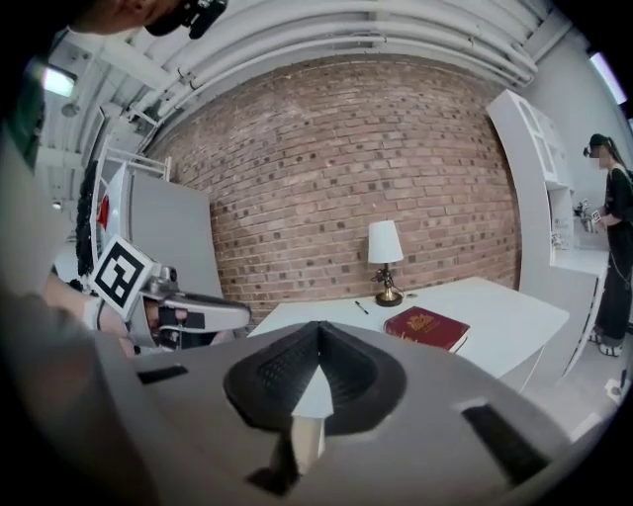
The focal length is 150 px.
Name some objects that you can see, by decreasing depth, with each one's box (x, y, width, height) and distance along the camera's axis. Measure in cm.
1. white table lamp: [368, 220, 36, 86], 59.2 cm
2. dark red book: [385, 306, 85, 47], 37.7 cm

